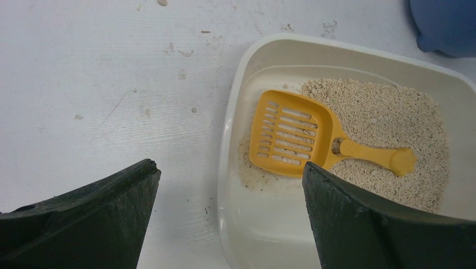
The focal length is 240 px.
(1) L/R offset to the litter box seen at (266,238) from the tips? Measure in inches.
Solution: Right: 1.8 inches
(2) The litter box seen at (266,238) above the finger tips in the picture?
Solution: Nope
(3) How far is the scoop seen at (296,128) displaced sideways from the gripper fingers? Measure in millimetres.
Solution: Right: 88 millimetres
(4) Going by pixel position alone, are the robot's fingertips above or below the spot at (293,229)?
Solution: Above
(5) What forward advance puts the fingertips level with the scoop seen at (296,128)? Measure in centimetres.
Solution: 14.5 centimetres
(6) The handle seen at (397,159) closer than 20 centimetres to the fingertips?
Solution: Nope
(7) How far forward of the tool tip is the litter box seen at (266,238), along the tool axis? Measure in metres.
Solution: 0.019 metres
